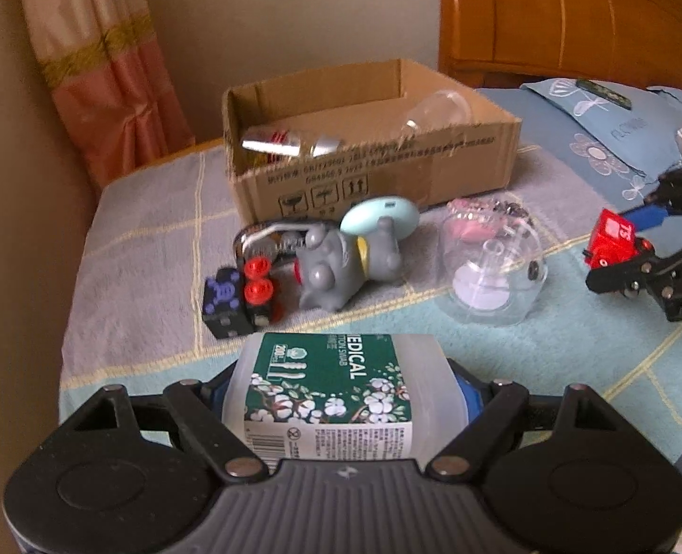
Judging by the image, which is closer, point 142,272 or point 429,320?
point 429,320

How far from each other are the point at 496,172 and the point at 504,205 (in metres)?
0.032

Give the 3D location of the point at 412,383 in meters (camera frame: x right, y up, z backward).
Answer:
(0.024, -0.036, -0.114)

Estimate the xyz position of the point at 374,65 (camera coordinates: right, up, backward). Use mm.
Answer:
(44, 286, -411)

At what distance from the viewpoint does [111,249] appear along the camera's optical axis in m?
0.292

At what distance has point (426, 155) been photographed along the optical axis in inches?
9.95

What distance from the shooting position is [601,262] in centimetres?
17.9

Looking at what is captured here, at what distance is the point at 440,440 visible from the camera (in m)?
0.101

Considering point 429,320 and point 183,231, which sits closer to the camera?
point 429,320

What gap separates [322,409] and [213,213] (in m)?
0.266

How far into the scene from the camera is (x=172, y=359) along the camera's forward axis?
0.217 metres

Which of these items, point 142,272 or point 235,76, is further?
point 235,76

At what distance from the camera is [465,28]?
0.640 m

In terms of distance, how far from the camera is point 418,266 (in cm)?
25.8

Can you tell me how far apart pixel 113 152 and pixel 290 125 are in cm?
41.6

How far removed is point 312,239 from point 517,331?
0.496ft

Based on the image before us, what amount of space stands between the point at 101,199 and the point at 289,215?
29.5 centimetres

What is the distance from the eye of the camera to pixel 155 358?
21.7cm

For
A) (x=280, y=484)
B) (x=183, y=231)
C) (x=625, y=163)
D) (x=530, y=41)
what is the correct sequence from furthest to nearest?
(x=530, y=41), (x=625, y=163), (x=183, y=231), (x=280, y=484)

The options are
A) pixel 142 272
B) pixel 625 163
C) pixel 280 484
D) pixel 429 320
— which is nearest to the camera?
pixel 280 484

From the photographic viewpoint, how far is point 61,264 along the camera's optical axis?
1.572 ft

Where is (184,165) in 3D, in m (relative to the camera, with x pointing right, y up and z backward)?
(-0.192, 0.136, -0.385)

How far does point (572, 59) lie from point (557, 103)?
26.6 cm
